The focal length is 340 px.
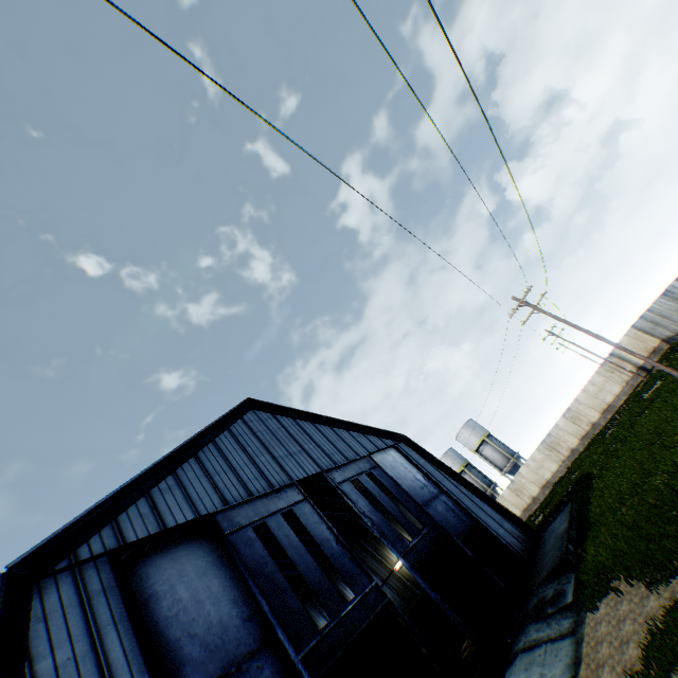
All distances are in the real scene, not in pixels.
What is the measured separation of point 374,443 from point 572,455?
28.2m

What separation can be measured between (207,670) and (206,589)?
6.97ft

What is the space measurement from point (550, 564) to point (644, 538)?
756cm

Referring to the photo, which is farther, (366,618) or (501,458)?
(501,458)

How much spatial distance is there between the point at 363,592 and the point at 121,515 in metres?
9.20

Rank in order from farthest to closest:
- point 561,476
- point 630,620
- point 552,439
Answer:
point 552,439
point 561,476
point 630,620

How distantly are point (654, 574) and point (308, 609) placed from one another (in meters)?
31.1

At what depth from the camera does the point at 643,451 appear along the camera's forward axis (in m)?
16.8

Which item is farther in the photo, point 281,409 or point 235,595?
point 281,409

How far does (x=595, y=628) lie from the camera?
10.8 meters

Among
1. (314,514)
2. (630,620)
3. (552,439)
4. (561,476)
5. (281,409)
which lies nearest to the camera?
(630,620)

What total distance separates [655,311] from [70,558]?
3600 centimetres

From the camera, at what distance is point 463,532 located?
64.9ft

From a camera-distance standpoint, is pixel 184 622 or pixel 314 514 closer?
pixel 184 622

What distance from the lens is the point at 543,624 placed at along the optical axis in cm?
1329

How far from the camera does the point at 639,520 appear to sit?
40.7 feet

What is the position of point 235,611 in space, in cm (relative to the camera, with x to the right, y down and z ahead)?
(-333, 879, 1093)

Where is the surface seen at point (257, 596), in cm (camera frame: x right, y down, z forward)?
(-264, 841, 1105)

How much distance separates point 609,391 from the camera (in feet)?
121

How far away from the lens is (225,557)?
1234 cm

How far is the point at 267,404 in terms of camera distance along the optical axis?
21656 mm

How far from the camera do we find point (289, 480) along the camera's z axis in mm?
16797

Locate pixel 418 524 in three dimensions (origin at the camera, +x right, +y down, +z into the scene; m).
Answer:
(6.33, 14.72, 26.84)
